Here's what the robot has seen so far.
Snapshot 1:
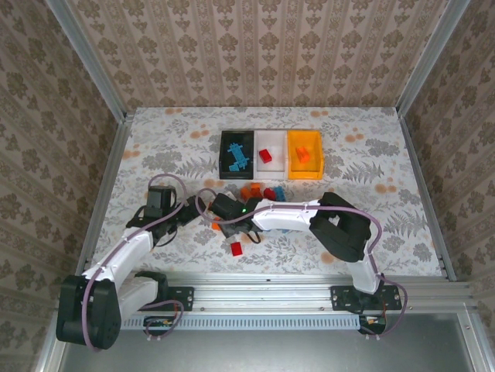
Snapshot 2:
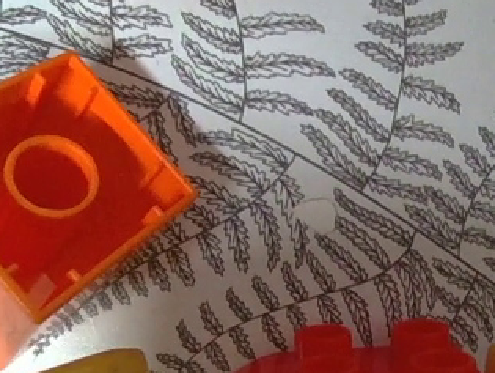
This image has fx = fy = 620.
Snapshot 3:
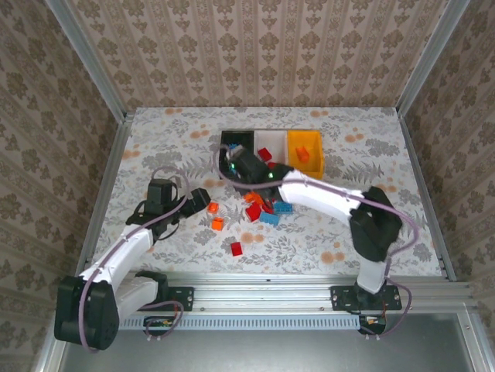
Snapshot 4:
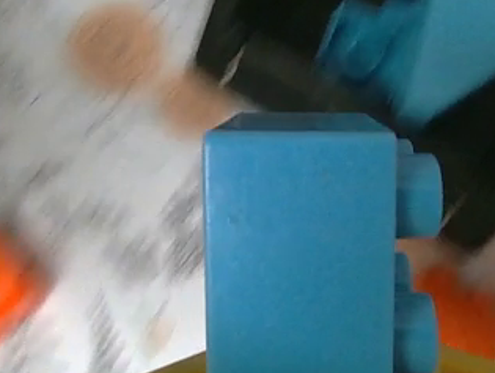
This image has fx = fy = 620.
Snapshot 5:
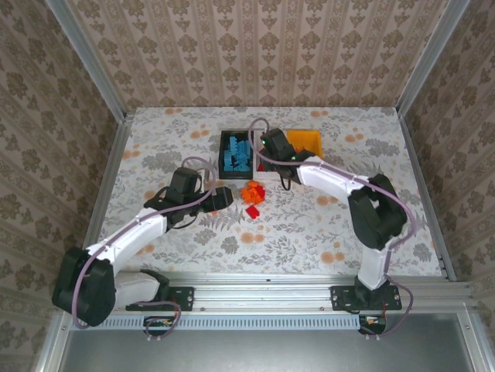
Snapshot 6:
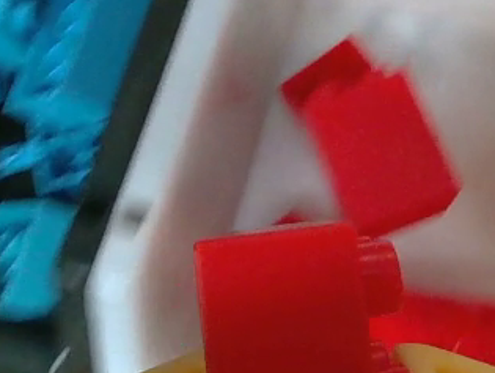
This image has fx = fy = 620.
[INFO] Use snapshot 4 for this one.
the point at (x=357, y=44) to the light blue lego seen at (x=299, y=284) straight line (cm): 17.1
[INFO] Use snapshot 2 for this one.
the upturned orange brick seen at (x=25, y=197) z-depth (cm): 9.0
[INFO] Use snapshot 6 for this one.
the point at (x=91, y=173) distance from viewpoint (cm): 15.2
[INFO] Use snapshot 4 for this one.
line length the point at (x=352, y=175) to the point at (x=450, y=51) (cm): 13.7
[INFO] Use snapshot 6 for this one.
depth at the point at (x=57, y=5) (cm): 20.4
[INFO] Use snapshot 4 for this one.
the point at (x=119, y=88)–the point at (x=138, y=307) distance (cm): 8.7
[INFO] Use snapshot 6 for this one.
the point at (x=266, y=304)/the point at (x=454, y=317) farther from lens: point at (x=454, y=317)
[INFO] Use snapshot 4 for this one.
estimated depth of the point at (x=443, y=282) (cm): 21.9
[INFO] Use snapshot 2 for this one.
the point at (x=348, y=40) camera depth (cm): 10.6
